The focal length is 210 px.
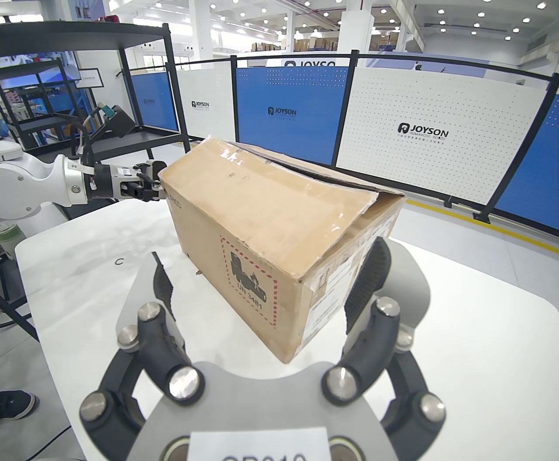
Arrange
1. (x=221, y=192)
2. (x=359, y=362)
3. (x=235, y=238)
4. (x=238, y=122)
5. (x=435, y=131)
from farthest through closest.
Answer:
(x=238, y=122) → (x=435, y=131) → (x=221, y=192) → (x=235, y=238) → (x=359, y=362)

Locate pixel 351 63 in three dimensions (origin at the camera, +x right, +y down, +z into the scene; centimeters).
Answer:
(77.6, -163.1, 193.8)

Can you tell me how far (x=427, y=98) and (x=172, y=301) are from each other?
2427mm

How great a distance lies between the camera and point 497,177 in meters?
1.680

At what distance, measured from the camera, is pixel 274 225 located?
0.204 metres

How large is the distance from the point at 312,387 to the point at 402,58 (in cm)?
259.1

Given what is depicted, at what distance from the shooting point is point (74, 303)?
1.090ft

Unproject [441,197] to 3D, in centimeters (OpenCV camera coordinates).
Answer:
(168.5, -34.0, 201.3)

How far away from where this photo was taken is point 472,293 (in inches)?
14.07

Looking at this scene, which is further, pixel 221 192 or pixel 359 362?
pixel 221 192

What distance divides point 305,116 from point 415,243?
1.796 metres

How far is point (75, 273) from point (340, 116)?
2482mm

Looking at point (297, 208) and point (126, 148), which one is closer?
point (297, 208)

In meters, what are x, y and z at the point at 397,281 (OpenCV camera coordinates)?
(0.049, 0.019, 0.081)

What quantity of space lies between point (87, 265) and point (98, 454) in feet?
1.047

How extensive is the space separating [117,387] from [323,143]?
2.674 meters

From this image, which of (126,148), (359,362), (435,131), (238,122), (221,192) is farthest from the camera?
(238,122)

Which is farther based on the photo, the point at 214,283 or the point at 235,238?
the point at 214,283

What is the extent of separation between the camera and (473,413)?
0.221 meters

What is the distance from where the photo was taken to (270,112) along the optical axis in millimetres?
2592

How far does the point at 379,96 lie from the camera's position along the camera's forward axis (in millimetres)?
1924

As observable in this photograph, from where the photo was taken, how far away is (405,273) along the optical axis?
8.1cm

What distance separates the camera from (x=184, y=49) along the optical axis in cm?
383.4
